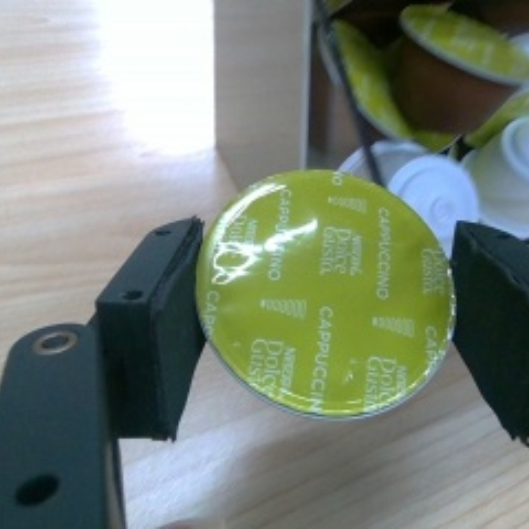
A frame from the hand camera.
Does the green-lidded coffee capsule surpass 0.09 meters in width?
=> No
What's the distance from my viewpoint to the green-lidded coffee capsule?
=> Somewhere near 0.094 meters.
